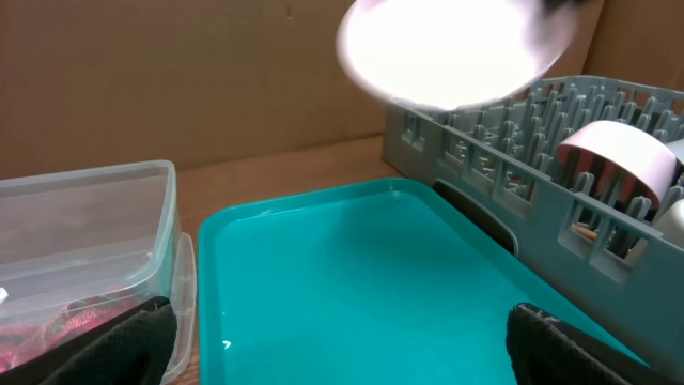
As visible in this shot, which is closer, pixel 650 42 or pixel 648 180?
pixel 648 180

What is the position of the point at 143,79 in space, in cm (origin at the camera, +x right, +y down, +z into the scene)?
(-29.0, -16.6, 49.9)

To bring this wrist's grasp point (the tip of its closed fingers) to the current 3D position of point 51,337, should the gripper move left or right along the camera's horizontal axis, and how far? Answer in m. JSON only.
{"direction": "left", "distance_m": 0.181}

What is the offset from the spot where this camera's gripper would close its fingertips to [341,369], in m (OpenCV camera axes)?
(-0.001, 0.100, 0.167)

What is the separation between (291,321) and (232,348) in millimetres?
52

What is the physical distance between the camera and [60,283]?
0.34 metres

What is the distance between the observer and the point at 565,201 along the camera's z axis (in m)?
0.30

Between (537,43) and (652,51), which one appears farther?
(652,51)

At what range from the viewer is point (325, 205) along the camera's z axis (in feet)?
1.53

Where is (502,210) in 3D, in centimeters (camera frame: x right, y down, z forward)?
(17.2, 1.8, 37.3)

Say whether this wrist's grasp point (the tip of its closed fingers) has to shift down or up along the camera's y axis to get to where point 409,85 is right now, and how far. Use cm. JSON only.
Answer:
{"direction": "up", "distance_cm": 13.2}

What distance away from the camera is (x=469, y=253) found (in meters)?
0.38

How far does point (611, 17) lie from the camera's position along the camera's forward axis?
0.81 metres

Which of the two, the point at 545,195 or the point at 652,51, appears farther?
the point at 652,51

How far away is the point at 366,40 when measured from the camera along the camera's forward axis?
0.32 m

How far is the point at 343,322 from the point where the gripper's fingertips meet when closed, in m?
0.22

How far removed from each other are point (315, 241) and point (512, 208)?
0.707 feet

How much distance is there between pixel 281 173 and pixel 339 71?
0.692 ft

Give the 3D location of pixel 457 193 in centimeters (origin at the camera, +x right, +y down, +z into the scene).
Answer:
(14.2, -0.1, 43.2)

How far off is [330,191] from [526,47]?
27.8cm

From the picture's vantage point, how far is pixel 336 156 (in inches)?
24.14

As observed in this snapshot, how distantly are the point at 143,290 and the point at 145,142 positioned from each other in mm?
402

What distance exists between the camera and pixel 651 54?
29.83 inches

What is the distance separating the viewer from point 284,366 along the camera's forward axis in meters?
0.27

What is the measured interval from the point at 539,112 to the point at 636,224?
0.49 metres

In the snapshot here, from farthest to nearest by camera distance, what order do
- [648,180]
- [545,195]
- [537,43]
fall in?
1. [648,180]
2. [545,195]
3. [537,43]

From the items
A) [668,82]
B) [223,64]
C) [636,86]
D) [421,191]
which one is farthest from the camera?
[668,82]
